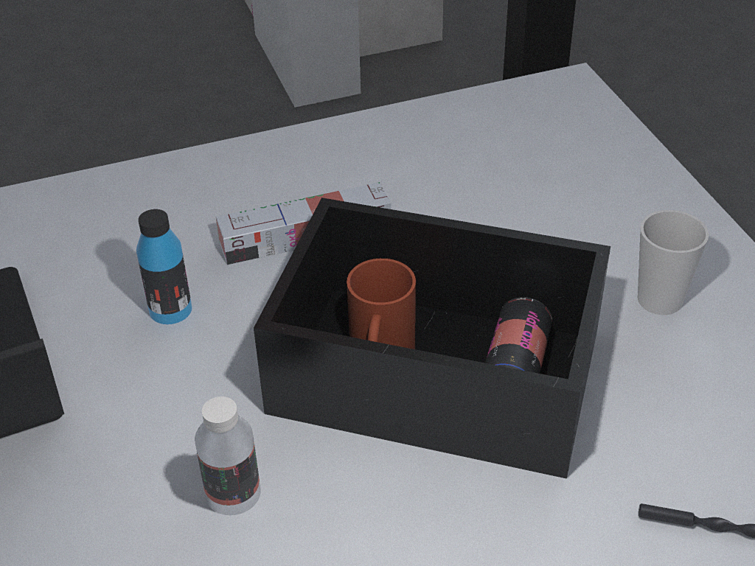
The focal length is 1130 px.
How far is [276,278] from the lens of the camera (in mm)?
1264

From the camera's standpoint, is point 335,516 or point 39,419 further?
point 39,419

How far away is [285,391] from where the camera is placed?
3.556 ft

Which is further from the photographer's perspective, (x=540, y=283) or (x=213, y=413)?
(x=540, y=283)

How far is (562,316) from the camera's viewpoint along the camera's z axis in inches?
46.27

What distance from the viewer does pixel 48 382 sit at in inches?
39.30

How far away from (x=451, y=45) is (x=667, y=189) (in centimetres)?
172.7

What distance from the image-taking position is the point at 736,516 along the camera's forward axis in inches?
40.08

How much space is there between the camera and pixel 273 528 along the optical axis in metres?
1.017

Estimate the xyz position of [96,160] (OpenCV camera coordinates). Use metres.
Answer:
(-0.659, -0.288, 2.653)

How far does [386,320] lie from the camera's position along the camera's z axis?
1.102 m

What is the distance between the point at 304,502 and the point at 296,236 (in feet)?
1.174

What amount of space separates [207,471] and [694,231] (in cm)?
56.2

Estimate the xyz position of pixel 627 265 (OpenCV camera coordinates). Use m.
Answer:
(0.281, -0.019, 1.270)

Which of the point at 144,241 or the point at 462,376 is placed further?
the point at 144,241

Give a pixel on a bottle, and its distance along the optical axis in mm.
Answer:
(227, 458), 974 mm

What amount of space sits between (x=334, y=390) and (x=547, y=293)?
0.253 metres

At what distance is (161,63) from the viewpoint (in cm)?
296.8
